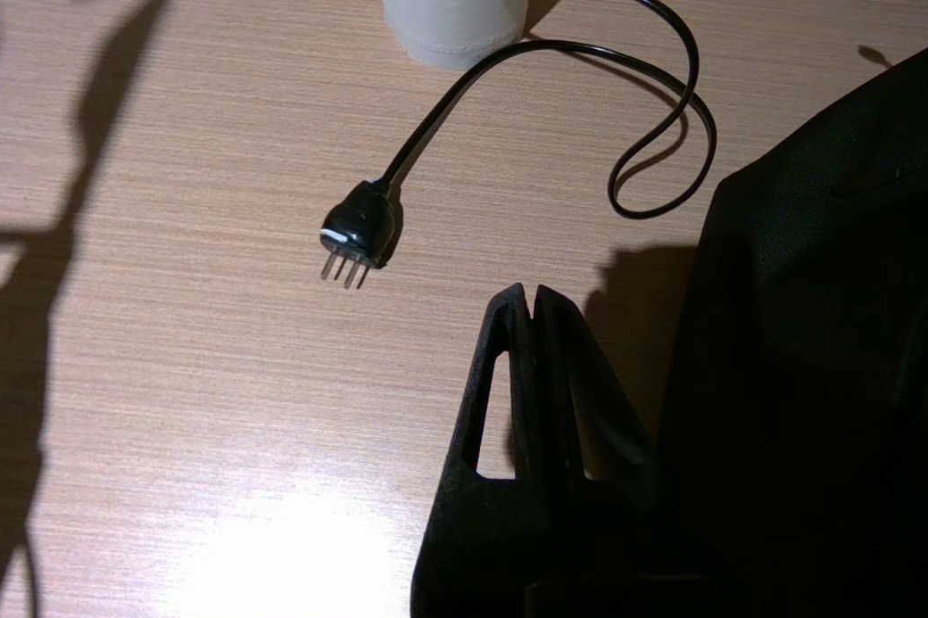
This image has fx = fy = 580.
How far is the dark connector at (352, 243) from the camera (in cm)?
28.4
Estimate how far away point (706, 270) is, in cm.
26.7
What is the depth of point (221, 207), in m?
0.29
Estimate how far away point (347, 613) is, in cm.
25.1
